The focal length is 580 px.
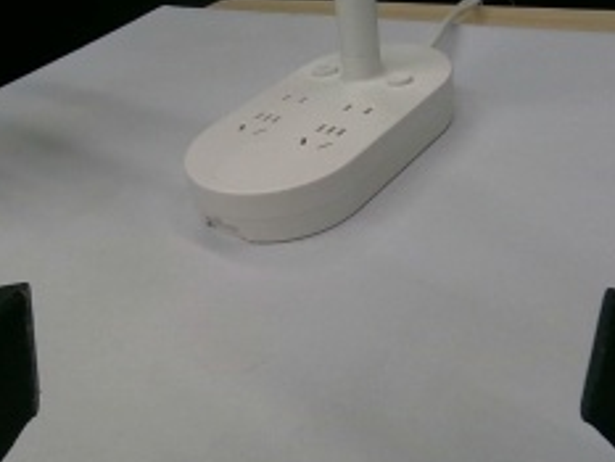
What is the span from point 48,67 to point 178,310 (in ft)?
1.497

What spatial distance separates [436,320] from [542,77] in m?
0.197

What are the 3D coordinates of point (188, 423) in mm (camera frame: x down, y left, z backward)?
(73, 45, -212)

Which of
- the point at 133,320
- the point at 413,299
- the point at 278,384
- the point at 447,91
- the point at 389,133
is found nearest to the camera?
the point at 278,384

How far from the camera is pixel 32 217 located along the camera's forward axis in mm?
358

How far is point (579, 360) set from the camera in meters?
0.203

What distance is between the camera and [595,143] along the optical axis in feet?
0.966

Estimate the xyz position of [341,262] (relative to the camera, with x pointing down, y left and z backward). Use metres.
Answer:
(0.015, -0.015, -0.265)

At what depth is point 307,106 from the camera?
1.062 ft

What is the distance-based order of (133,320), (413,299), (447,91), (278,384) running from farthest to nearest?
(447,91)
(133,320)
(413,299)
(278,384)

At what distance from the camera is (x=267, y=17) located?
1.810 ft

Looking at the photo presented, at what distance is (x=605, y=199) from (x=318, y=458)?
169 millimetres

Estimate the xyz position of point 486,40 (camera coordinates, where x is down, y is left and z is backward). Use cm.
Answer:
(-12.8, -11.9, -40.6)

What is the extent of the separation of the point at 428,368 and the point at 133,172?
0.799 ft

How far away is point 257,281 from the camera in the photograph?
0.874 feet

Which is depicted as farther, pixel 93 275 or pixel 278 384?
pixel 93 275

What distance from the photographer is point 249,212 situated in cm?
27.3

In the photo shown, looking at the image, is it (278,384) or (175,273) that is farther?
(175,273)

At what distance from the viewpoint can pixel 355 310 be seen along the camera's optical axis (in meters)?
0.241

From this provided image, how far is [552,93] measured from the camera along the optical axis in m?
0.338

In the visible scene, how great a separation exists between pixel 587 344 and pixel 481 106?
174 millimetres

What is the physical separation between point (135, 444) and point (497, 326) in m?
0.143

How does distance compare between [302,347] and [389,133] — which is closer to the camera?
[302,347]
